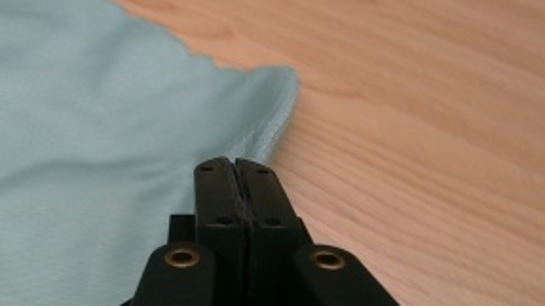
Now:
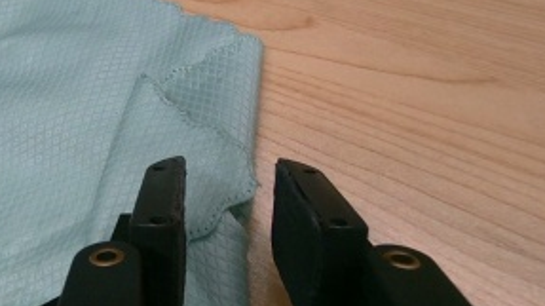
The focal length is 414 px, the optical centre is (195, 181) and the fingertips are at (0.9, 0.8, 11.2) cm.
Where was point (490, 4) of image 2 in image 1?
[367, 38]
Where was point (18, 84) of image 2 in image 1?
out of view
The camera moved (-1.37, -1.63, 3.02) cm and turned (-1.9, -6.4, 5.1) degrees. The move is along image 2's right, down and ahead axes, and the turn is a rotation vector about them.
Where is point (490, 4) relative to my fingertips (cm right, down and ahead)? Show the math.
In image 1: (367, 38)
Lens distortion: small
Without the rotation = (367, 38) rotated by (1.9, 6.4, -5.1) degrees = (411, -4)
Disparity in x = 411 − 490 = -79 px
Pixels from centre = 411 − 195 = 216 px
Depth = (focal length × move right − pixels from centre × move ahead) ÷ disparity = (414 × (-1.37) − 216 × 3.02) ÷ (-79) = (-567.18 − 652.32) ÷ (-79) = -1219.5 ÷ (-79) = 15.4 cm
Right of the camera ≈ 11.1 cm
Down from the camera ≈ -6.7 cm
From the fingertips = (right, down, depth) − fingertips = (11.1, -6.7, 15.4) − (0.9, 0.8, 11.2) = (10.2, -7.5, 4.2) cm
Between the fingers? no
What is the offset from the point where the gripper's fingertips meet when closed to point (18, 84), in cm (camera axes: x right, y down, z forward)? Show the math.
In image 1: out of view, so can't triangulate
Depth ≈ 16.3 cm
Right of the camera = (x − centre x) × depth ÷ focal length = (18 − 195) × 16.3 ÷ 414 = -7.0 cm
Down from the camera = (y − centre y) × depth ÷ focal length = (84 − 181) × 16.3 ÷ 414 = -3.8 cm
From the fingertips = (right, down, depth) − fingertips = (-7.0, -3.8, 16.3) − (0.9, 0.8, 11.2) = (-7.9, -4.6, 5.1) cm
Between the fingers? no
